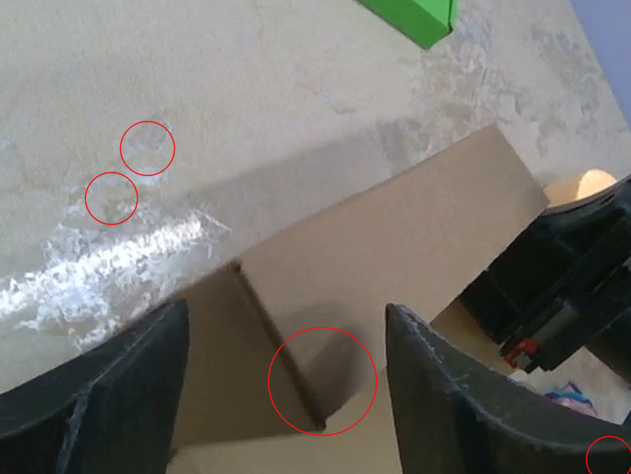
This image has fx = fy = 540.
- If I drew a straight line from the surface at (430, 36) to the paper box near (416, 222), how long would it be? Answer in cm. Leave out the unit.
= 25.2
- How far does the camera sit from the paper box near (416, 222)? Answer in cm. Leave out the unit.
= 19.5
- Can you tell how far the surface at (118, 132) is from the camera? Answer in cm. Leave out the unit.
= 25.0
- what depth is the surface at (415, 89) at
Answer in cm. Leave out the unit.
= 38.8
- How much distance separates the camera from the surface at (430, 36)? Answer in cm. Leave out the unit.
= 39.6
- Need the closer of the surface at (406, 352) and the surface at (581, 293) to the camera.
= surface at (406, 352)
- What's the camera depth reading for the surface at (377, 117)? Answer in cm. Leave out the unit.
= 35.7
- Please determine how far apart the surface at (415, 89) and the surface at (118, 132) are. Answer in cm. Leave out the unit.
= 22.4
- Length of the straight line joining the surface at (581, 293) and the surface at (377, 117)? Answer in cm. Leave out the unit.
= 17.5
